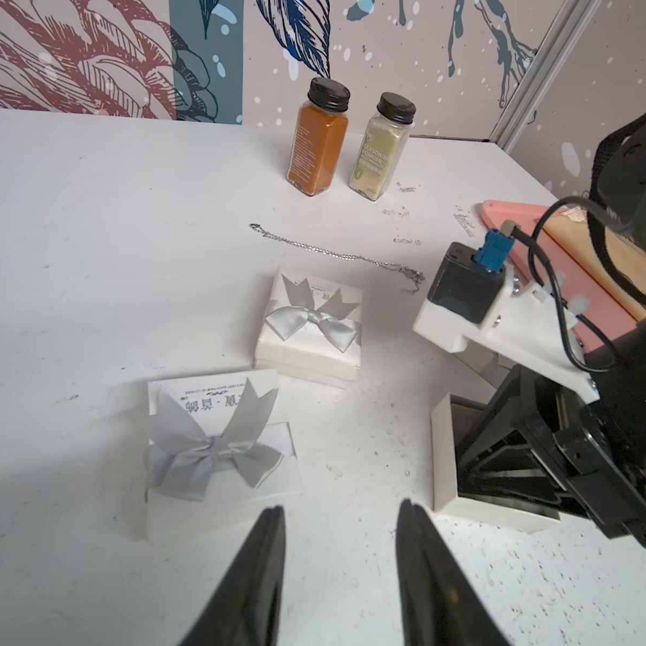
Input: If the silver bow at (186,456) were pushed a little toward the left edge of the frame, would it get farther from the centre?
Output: yes
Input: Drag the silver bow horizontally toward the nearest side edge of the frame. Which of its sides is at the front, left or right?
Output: left
